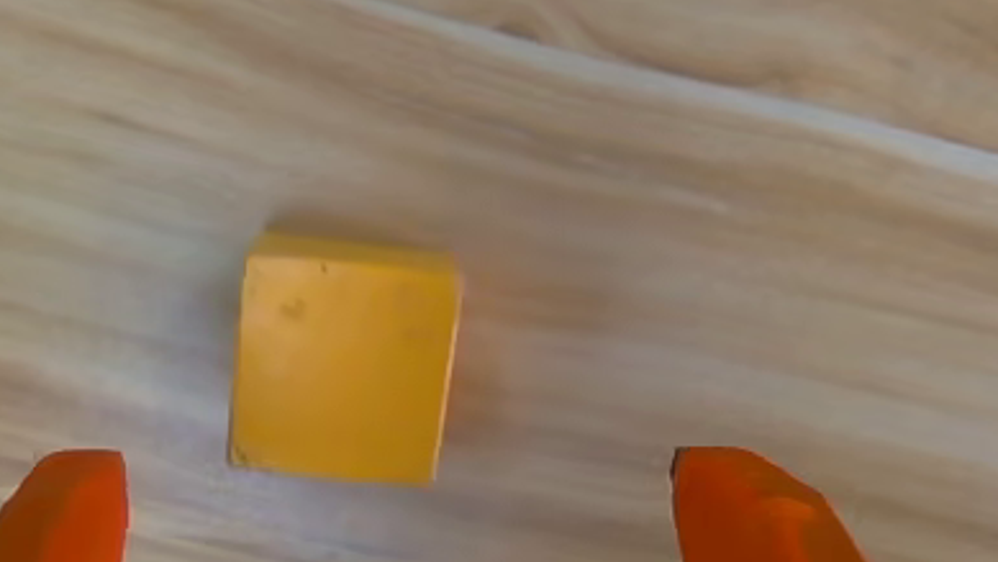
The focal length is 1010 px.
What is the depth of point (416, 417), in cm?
18.2
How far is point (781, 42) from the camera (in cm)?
19.9
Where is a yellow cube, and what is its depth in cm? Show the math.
Location: (347, 329)
Endpoints: (238, 348), (450, 371)
Size in pixels = √((450 − 238)² + (371 − 348)²) = 213 px
Physical size ≈ 3.8 cm
Distance from the camera = focal length × physical size / size in pixels = 1010 × 3.8 / 213 = 18.0 cm
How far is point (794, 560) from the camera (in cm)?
11.4
